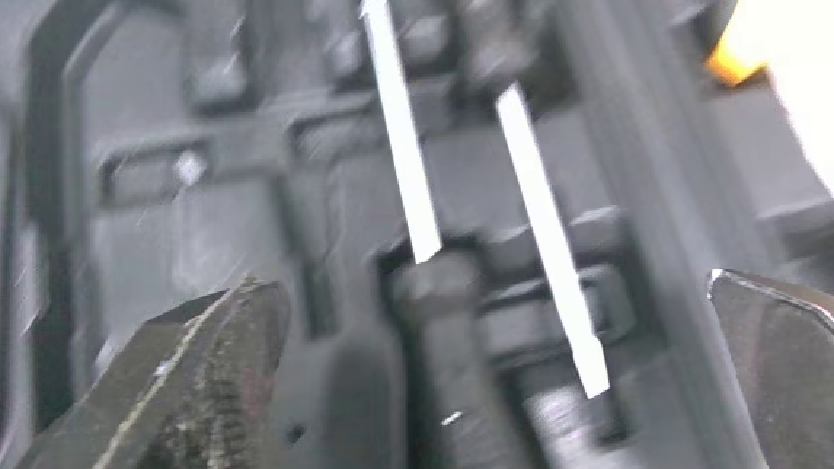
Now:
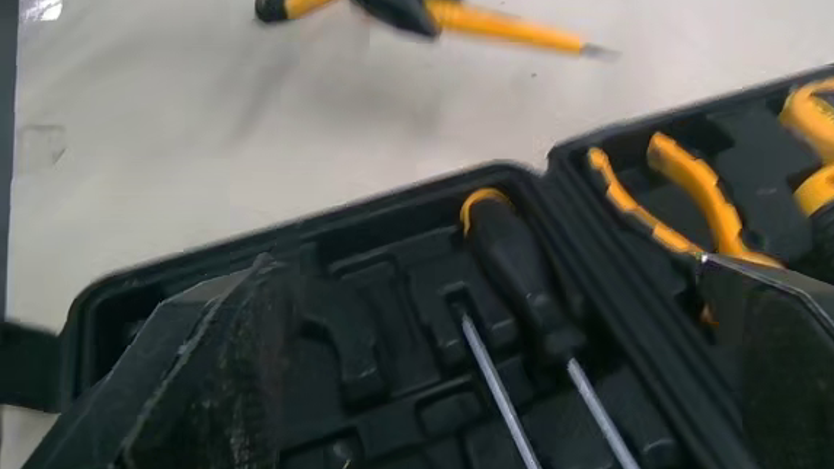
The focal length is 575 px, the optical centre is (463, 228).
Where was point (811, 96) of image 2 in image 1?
out of view
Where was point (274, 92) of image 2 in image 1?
out of view
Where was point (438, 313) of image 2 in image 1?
[338, 0]
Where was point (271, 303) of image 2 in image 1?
on the gripper
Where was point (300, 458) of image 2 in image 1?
[133, 164]
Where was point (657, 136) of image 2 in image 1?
out of view
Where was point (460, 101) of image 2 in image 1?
out of view
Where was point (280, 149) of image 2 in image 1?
out of view
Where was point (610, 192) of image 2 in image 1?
out of view
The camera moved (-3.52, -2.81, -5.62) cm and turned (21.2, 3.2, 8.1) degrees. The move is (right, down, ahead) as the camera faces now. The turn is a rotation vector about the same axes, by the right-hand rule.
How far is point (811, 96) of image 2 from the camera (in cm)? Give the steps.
Match in image 1: out of view, so can't triangulate
Depth ≈ 27.3 cm
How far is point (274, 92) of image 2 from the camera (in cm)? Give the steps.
Match in image 1: out of view, so can't triangulate
Depth ≈ 34.2 cm
